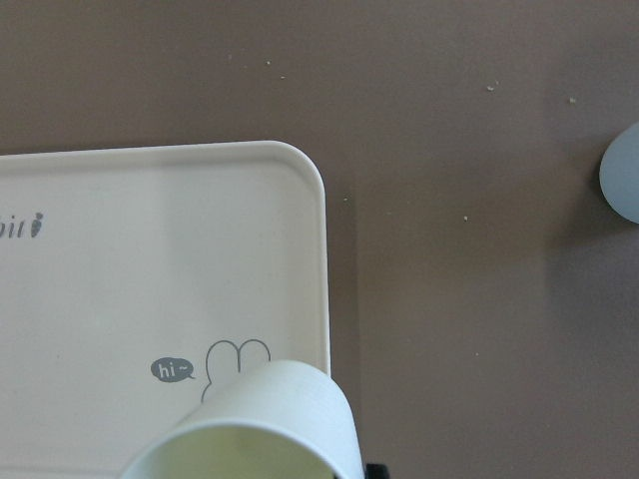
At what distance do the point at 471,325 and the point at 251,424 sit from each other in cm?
17.3

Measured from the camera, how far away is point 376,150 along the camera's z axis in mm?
280

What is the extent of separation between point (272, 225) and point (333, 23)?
0.423ft

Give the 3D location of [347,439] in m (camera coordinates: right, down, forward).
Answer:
(0.009, 0.070, 0.160)

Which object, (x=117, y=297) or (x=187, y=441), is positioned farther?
(x=117, y=297)

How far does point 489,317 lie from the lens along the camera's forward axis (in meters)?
0.27

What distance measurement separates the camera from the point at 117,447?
0.30 meters

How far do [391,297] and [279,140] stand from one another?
0.393ft

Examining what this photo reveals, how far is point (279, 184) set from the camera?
286mm

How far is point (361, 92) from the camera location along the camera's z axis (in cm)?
28.0

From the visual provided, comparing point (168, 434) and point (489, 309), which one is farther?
point (489, 309)

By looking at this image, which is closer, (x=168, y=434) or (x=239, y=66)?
(x=168, y=434)

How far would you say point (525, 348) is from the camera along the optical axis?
0.27 m

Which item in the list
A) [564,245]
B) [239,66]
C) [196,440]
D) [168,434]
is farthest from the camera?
[239,66]

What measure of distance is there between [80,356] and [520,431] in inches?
11.07

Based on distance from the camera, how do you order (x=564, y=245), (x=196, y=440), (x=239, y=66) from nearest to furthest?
1. (x=196, y=440)
2. (x=564, y=245)
3. (x=239, y=66)

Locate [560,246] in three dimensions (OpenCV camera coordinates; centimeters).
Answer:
(13.9, 0.5, 26.7)

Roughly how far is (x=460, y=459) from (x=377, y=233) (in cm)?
14.5

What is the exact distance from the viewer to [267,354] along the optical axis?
289mm

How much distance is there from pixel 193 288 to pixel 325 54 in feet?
0.55

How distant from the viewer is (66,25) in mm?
304

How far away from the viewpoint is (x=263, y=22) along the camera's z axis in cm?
28.7

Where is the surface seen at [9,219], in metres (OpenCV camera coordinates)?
(-0.210, -0.013, 0.310)
